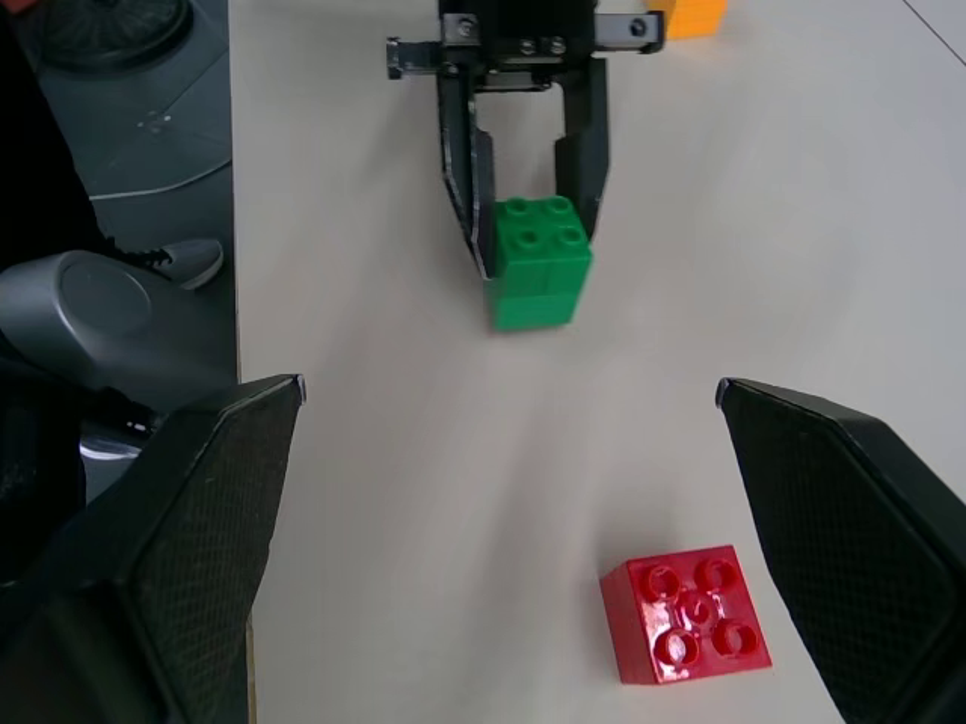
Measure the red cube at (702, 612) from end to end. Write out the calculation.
Actual size ~ 4.0 cm
Edge pixels: (611, 628), (752, 604)
Size in the image = sqrt((752 - 611)**2 + (628 - 604)**2) = 143 px
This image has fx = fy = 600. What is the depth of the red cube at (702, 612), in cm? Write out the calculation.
Depth = focal length * actual size / size in the image = 600 * 4.0 / 143 = 16.8 cm
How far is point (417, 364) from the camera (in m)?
0.221
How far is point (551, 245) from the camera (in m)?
0.197
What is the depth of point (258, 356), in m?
0.224
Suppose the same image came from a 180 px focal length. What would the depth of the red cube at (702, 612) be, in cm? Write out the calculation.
Depth = focal length * actual size / size in the image = 180 * 4.0 / 143 = 5.0 cm
